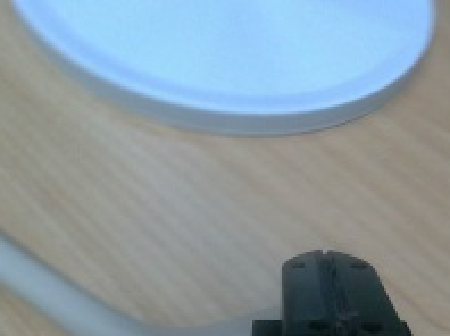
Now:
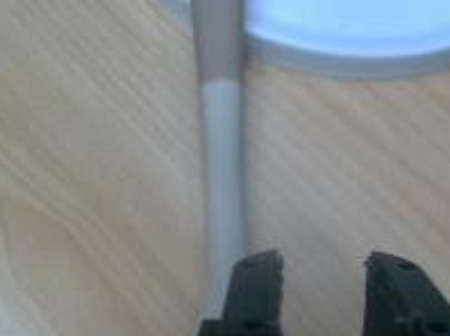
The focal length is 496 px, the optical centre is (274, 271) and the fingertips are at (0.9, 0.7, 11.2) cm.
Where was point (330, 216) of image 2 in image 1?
[220, 270]
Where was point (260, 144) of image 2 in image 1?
[149, 200]
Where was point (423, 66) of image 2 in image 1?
[316, 124]
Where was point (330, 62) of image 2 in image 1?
[224, 120]
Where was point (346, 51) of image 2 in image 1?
[237, 109]
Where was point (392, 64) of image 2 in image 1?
[284, 122]
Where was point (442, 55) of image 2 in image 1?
[333, 113]
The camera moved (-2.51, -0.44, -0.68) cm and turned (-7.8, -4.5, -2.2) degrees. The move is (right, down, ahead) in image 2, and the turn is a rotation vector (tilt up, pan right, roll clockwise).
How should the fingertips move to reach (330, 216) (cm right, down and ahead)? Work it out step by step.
Same point in image 1: (220, 270)
Lens distortion: small
Corrected for the turn = (220, 270) rotated by (7.8, 4.5, 2.2) degrees = (260, 201)
Disparity in x = 260 - 330 = -70 px
Pixels from centre = 260 - 274 = -14 px
Depth = (focal length × move right - pixels from centre × move ahead) / disparity = (496 × (-2.51) - (-14) × (-0.68)) / (-70) = (-1244.96 - 9.52) / (-70) = -1254.48 / (-70) = 17.9 cm
Right of the camera = (x - centre x) × depth / focal length = (330 - 274) × 17.9 / 496 = 2.0 cm
Down from the camera = (y - centre y) × depth / focal length = (216 - 271) × 17.9 / 496 = -2.0 cm
From the fingertips = (right, down, depth) - fingertips = (2.0, -2.0, 17.9) - (0.9, 0.7, 11.2) = (1.1, -2.7, 6.7) cm
If I closed now, would that point be between the fingertips? no
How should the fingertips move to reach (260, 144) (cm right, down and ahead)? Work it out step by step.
Same point in image 1: (149, 200)
Lens distortion: small
Corrected for the turn = (149, 200) rotated by (7.8, 4.5, 2.2) degrees = (191, 127)
Disparity in x = 191 - 260 = -69 px
Pixels from centre = 191 - 274 = -83 px
Depth = (focal length × move right - pixels from centre × move ahead) / disparity = (496 × (-2.51) - (-83) × (-0.68)) / (-69) = (-1244.96 - 56.44) / (-69) = -1301.4 / (-69) = 18.9 cm
Right of the camera = (x - centre x) × depth / focal length = (260 - 274) × 18.9 / 496 = -0.5 cm
Down from the camera = (y - centre y) × depth / focal length = (144 - 271) × 18.9 / 496 = -4.8 cm
From the fingertips = (right, down, depth) - fingertips = (-0.5, -4.8, 18.9) - (0.9, 0.7, 11.2) = (-1.4, -5.5, 7.7) cm
If I closed now, would that point be between the fingertips? no
